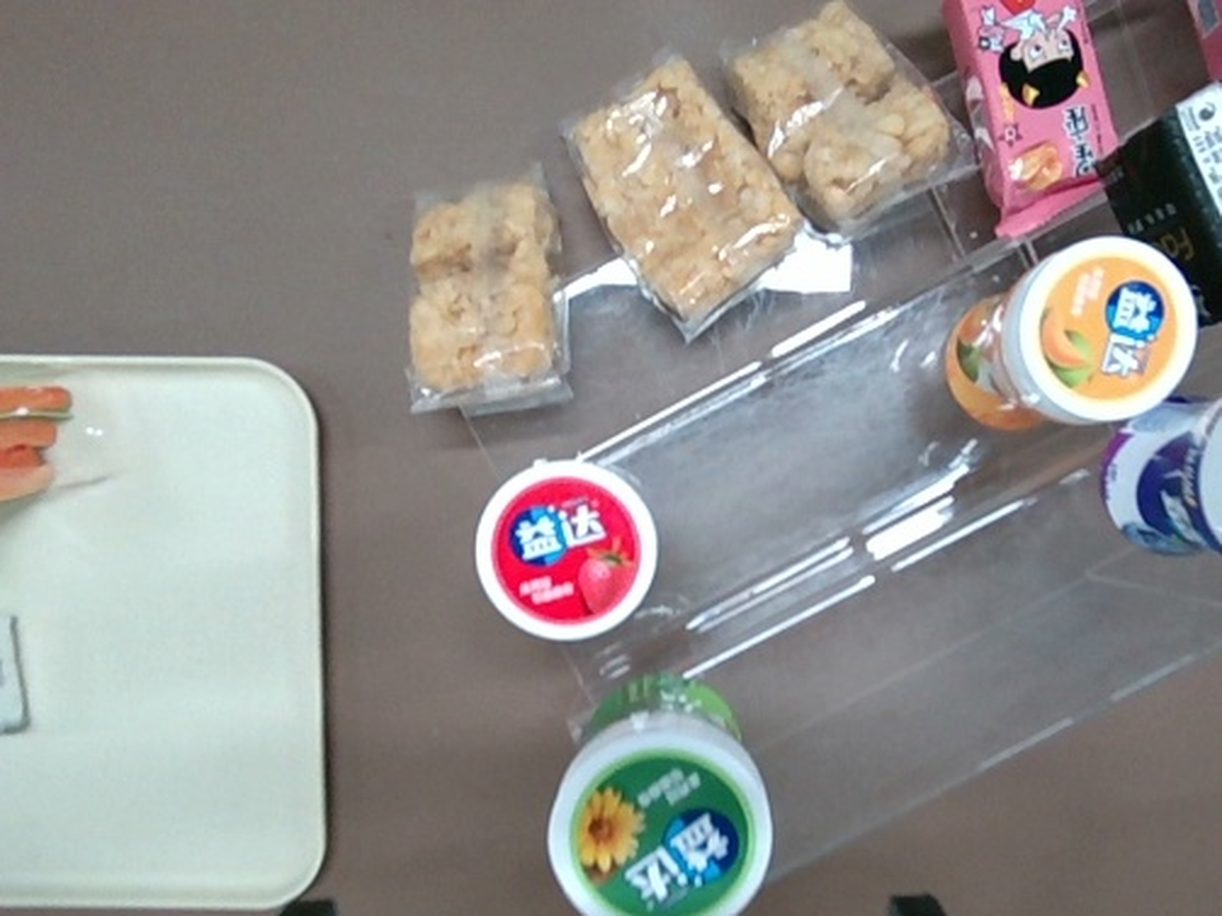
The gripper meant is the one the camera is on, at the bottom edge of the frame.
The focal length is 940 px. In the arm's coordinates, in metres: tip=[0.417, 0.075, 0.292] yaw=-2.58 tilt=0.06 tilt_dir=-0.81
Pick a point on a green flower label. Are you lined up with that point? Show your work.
Green flower label: at (662, 827)
Where the gripper would land: (646, 785)
Gap right in the image ~ 0.004 m
Gap up in the image ~ -0.011 m
Image right, in the arm's axes = (cos(yaw), sin(yaw)) = (cos(-2.58), sin(-2.58)) = (-0.846, -0.533)
Image up, in the arm's axes = (-sin(yaw), cos(yaw)) = (0.533, -0.846)
Move = gap right * image right + gap up * image up = 0.004 * (-0.846, -0.533) + (-0.011) * (0.533, -0.846) = (-0.009, 0.007) m
Target = tip + move = (0.417, 0.075) + (-0.009, 0.007) = (0.408, 0.082) m
Distance to move = sqrt((-0.009)**2 + 0.007**2) = 0.011 m
Lined up (within 0.02 m)? 0.011 < 0.02, so yes
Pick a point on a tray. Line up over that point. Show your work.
Tray: at (161, 783)
Where the gripper would land: (646, 785)
Gap right in the image ~ -0.253 m
Gap up in the image ~ -0.060 m
Image right, in the arm's axes = (cos(yaw), sin(yaw)) = (cos(-2.58), sin(-2.58)) = (-0.846, -0.533)
Image up, in the arm's axes = (-sin(yaw), cos(yaw)) = (0.533, -0.846)
Move = gap right * image right + gap up * image up = -0.253 * (-0.846, -0.533) + (-0.060) * (0.533, -0.846) = (0.182, 0.186) m
Target = tip + move = (0.417, 0.075) + (0.182, 0.186) = (0.599, 0.261) m
Distance to move = sqrt(0.182**2 + 0.186**2) = 0.260 m
Lined up to begin with (within 0.02 m)? 0.260 >= 0.02, so no
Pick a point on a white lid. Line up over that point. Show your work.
White lid: at (555, 596)
Where the gripper would land: (646, 785)
Gap right in the image ~ -0.030 m
Gap up in the image ~ 0.041 m
Image right, in the arm's axes = (cos(yaw), sin(yaw)) = (cos(-2.58), sin(-2.58)) = (-0.846, -0.533)
Image up, in the arm's axes = (-sin(yaw), cos(yaw)) = (0.533, -0.846)
Move = gap right * image right + gap up * image up = -0.030 * (-0.846, -0.533) + 0.041 * (0.533, -0.846) = (0.047, -0.019) m
Target = tip + move = (0.417, 0.075) + (0.047, -0.019) = (0.464, 0.056) m
Distance to move = sqrt(0.047**2 + (-0.019)**2) = 0.051 m
Lined up to begin with (within 0.02 m)? 0.051 >= 0.02, so no
